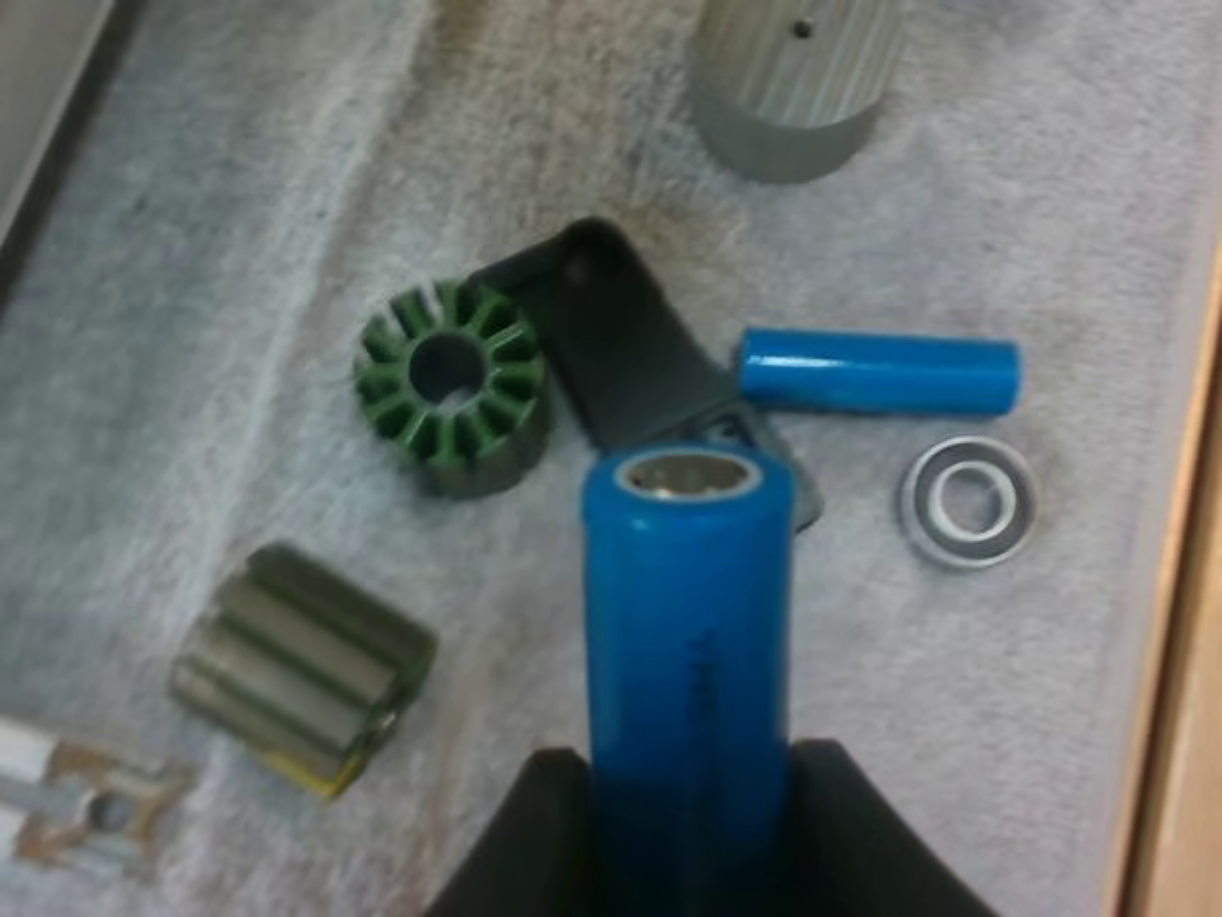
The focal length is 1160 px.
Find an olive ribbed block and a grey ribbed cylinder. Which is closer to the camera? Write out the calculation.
Olive ribbed block: pixel (302, 661), depth ≈ 22.7 cm
Grey ribbed cylinder: pixel (787, 79), depth ≈ 26.3 cm
Depths: 22.7 < 26.3
Answer: olive ribbed block
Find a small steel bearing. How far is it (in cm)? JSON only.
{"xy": [969, 501], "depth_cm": 26.9}
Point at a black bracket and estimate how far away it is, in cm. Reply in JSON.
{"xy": [621, 344], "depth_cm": 26.2}
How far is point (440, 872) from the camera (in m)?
0.251
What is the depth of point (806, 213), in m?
0.283
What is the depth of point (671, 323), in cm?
26.4
